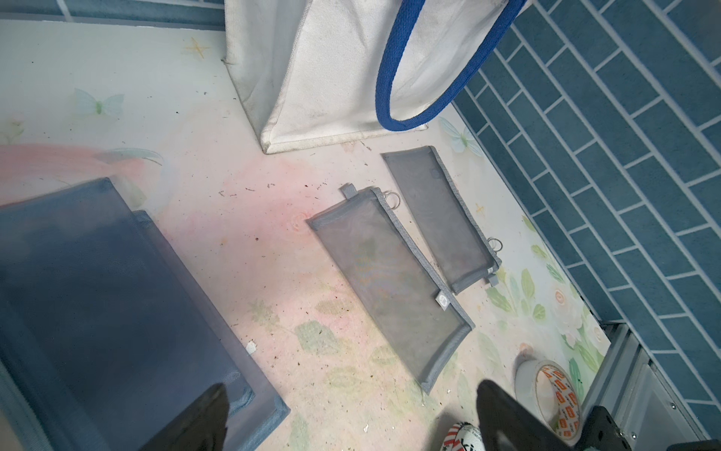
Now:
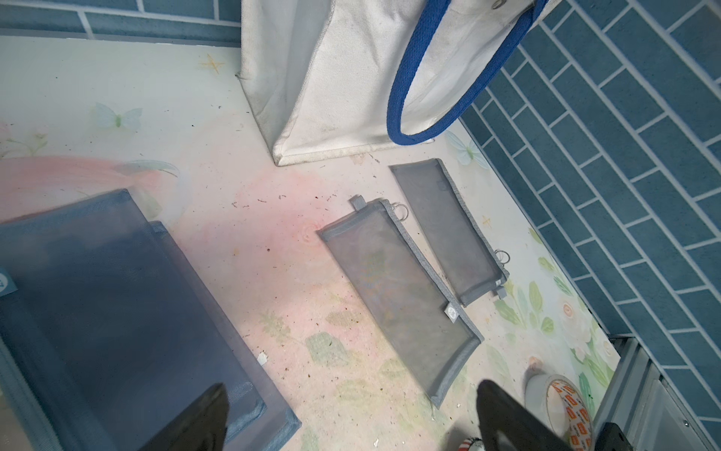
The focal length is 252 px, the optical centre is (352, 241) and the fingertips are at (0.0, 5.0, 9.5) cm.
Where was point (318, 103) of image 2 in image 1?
[305, 87]
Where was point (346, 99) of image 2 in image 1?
[333, 82]
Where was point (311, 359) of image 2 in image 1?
[301, 348]
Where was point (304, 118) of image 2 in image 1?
[291, 103]
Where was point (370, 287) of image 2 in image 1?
[360, 276]
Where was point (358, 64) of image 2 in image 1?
[344, 45]
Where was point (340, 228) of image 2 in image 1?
[330, 217]
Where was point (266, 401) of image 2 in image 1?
[254, 389]
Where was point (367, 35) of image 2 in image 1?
[353, 13]
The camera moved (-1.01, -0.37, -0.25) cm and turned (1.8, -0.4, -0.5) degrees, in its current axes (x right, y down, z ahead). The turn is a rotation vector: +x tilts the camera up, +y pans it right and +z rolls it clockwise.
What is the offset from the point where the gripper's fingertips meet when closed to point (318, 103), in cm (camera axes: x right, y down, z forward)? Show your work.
Same point in image 1: (305, 87)
Lens distortion: small
Without the rotation = (305, 87) rotated by (-1.8, 0.4, 0.5) degrees = (309, 97)
Disparity in x = 309 - 318 = -9 px, too small to triangulate
Estimated depth: about 27.3 cm
Right of the camera: about -3.7 cm
Down from the camera: about -14.0 cm
From the fingertips = (right, down, depth) - fingertips = (-3.7, -14.0, 27.3) - (0.0, 5.0, 9.5) = (-3.7, -19.0, 17.8) cm
Between the fingers? no
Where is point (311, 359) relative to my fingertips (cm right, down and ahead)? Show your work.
Same point in image 1: (301, 348)
Lens distortion: small
Without the rotation = (301, 348) rotated by (-1.8, 0.4, 0.5) degrees = (301, 357)
Disparity in x = 301 - 311 = -10 px
Pixels from centre = 301 - 352 = -51 px
Depth = (focal length * move right - pixels from centre * move ahead) / disparity = (252 * (-1.01) - (-51) * (-0.25)) / (-10) = (-254.52 - 12.75) / (-10) = -267.27 / (-10) = 26.7 cm
Right of the camera: about -4.3 cm
Down from the camera: about 11.7 cm
From the fingertips = (right, down, depth) - fingertips = (-4.3, 11.7, 26.7) - (0.0, 5.0, 9.5) = (-4.3, 6.7, 17.2) cm
Between the fingers? no
